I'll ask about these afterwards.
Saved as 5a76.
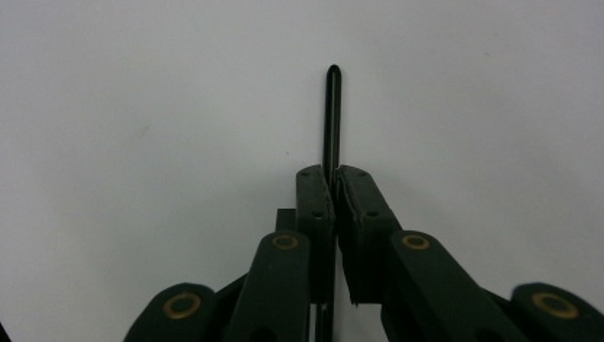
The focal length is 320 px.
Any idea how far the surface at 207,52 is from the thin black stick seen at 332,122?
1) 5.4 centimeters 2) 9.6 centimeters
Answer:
1) 5.4 centimeters
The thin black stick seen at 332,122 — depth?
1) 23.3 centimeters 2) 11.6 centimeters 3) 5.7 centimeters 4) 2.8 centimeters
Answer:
2) 11.6 centimeters
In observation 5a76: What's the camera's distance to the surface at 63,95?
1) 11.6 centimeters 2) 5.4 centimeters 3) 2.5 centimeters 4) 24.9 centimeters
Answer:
1) 11.6 centimeters
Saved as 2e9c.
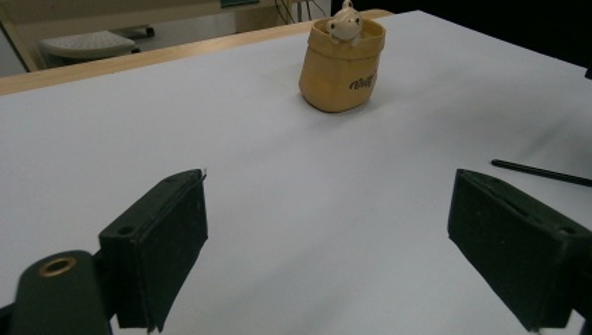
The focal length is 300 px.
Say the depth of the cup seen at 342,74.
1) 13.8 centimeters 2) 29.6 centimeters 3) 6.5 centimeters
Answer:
2) 29.6 centimeters
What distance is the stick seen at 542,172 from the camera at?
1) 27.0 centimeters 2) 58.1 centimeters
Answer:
1) 27.0 centimeters
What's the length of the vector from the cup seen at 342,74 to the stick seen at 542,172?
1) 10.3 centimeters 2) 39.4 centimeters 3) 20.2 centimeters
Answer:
3) 20.2 centimeters
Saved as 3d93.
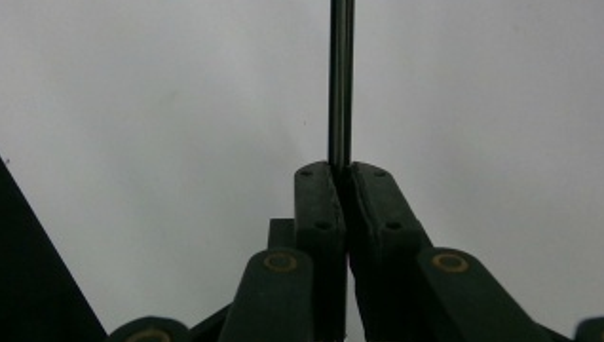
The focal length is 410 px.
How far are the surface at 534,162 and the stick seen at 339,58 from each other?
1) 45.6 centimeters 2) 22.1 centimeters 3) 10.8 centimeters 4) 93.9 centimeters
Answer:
3) 10.8 centimeters
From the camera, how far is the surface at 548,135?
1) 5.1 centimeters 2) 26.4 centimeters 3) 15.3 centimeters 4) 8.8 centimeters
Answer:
3) 15.3 centimeters
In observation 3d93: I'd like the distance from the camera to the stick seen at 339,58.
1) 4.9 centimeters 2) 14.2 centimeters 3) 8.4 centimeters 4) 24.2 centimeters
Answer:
3) 8.4 centimeters
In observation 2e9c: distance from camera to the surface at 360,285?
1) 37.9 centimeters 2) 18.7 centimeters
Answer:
2) 18.7 centimeters
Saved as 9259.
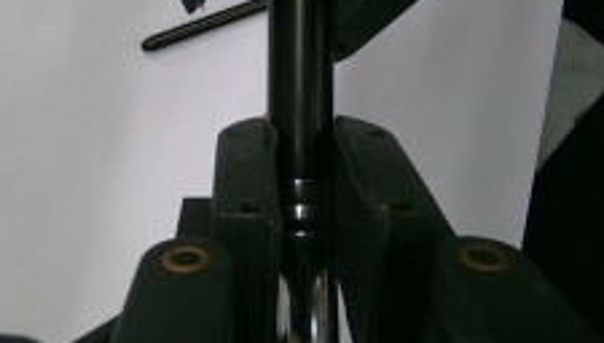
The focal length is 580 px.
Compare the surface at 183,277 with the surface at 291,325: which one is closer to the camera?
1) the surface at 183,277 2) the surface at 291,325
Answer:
1) the surface at 183,277
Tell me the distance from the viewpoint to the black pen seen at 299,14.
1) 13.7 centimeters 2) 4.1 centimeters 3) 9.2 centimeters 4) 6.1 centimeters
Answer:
3) 9.2 centimeters
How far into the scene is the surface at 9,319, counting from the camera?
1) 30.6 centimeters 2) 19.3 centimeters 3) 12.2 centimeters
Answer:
2) 19.3 centimeters
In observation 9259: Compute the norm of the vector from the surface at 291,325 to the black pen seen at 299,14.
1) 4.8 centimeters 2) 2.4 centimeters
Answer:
1) 4.8 centimeters
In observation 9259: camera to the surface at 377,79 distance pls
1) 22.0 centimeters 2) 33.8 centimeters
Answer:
1) 22.0 centimeters
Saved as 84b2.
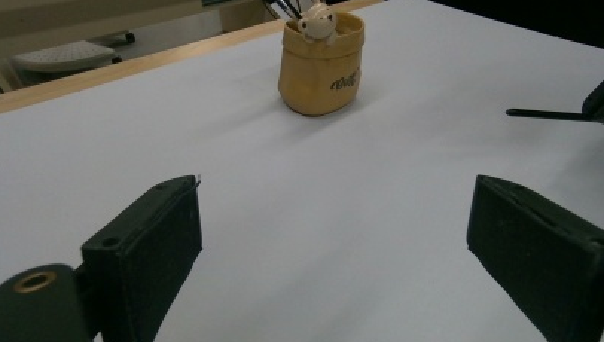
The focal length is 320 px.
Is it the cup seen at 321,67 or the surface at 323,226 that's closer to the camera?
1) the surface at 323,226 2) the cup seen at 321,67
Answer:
1) the surface at 323,226
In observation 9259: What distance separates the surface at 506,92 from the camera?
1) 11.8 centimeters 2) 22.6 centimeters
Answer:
2) 22.6 centimeters
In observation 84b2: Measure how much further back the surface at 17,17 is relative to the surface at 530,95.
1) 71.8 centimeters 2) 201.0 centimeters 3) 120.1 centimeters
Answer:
1) 71.8 centimeters
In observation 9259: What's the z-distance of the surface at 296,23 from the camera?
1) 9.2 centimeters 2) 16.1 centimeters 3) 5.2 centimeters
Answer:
1) 9.2 centimeters
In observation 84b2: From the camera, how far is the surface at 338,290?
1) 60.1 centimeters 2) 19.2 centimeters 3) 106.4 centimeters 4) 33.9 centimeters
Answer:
2) 19.2 centimeters
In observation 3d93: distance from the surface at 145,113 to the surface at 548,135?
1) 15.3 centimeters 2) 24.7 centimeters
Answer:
1) 15.3 centimeters
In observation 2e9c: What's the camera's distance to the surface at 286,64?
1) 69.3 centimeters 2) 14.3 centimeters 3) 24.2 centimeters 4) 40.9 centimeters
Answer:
4) 40.9 centimeters
